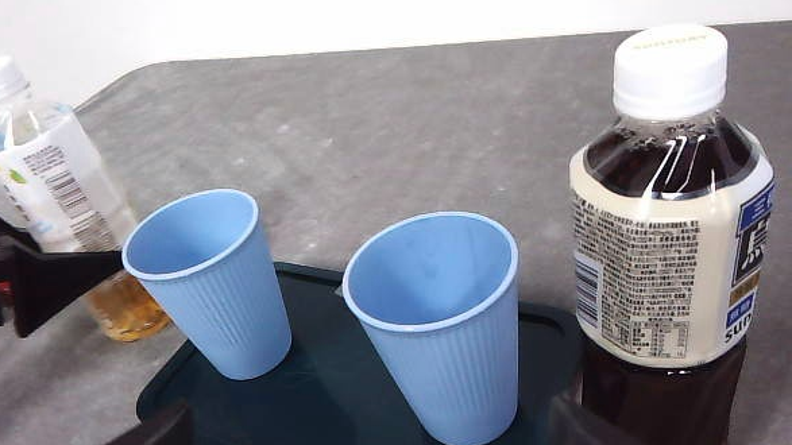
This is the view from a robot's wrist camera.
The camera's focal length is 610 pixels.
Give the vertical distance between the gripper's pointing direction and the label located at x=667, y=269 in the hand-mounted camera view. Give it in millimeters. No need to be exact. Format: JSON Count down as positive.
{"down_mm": -2}
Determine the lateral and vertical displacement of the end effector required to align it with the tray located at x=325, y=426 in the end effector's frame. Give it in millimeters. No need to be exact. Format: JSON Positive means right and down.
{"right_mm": -27, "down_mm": 144}
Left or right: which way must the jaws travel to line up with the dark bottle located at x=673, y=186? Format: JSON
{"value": "right"}
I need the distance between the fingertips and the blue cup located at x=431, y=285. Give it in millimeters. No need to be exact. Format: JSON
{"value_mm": 215}
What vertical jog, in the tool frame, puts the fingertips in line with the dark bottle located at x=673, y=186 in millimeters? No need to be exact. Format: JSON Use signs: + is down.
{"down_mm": -30}
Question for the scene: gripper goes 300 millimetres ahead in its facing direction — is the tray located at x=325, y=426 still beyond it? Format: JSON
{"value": false}
